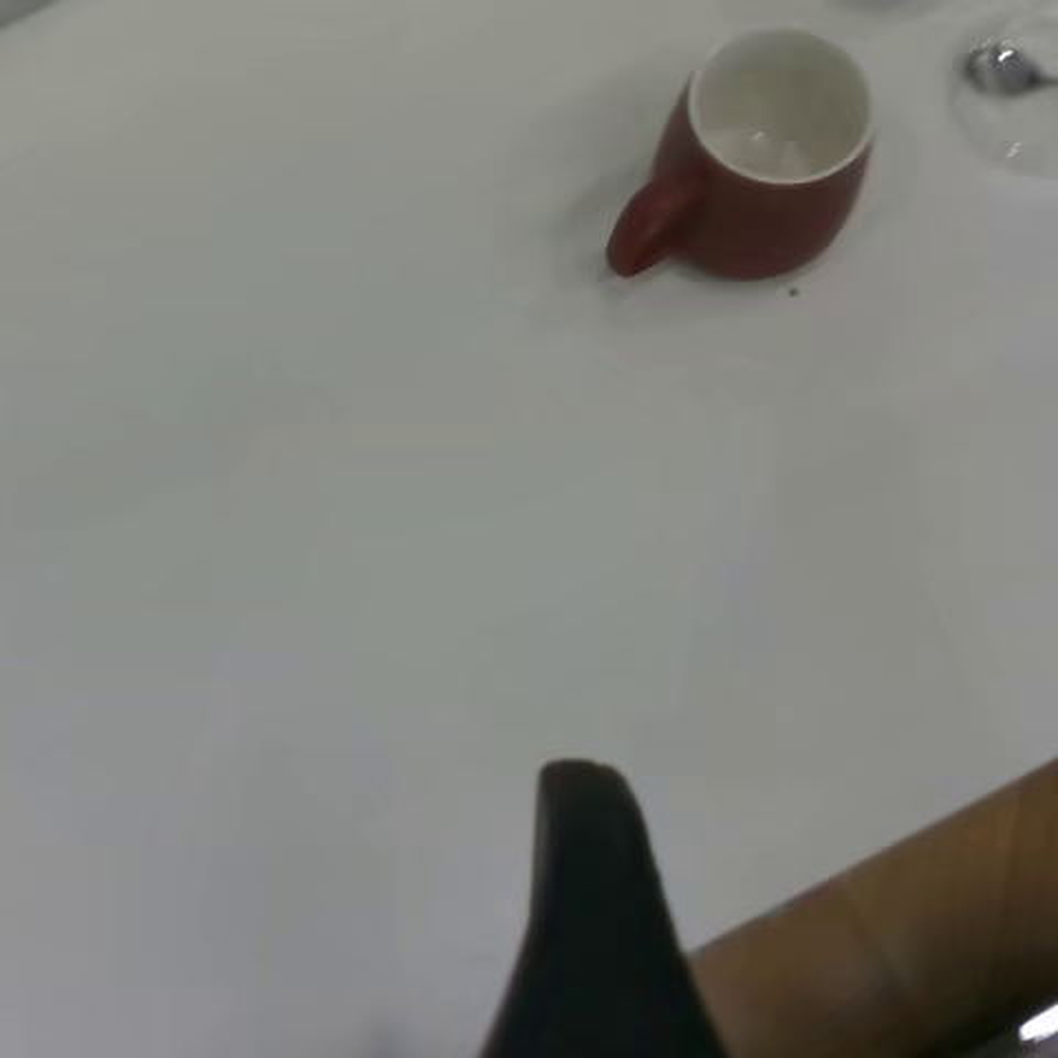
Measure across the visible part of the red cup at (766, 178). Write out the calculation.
Physical size ≈ 9.1 cm
Edge pixels: (666, 129), (846, 218)
Size in the image = √((846 - 666)² + (218 - 129)²) = 201 px
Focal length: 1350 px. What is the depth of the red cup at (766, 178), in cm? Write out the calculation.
Distance from the camera = focal length · physical size / size in the image = 1350 · 9.1 / 201 = 61.1 cm
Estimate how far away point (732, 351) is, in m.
0.646
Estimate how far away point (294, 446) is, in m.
0.650
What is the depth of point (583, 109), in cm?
68.7
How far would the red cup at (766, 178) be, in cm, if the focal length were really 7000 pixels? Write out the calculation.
Distance from the camera = focal length · physical size / size in the image = 7000 · 9.1 / 201 = 316.9 cm
